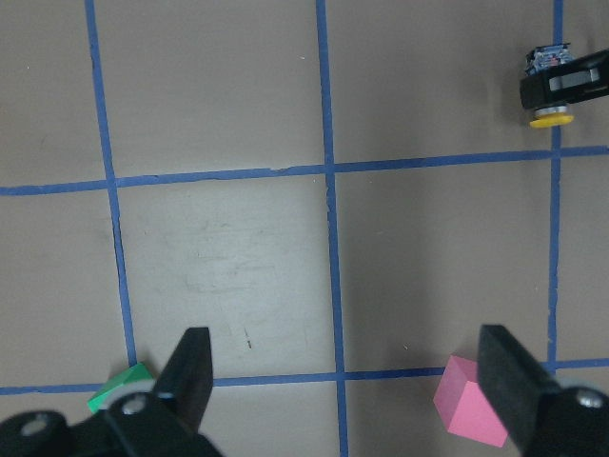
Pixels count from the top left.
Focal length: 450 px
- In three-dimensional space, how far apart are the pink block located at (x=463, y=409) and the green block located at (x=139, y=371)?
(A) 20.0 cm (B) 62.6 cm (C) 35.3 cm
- C
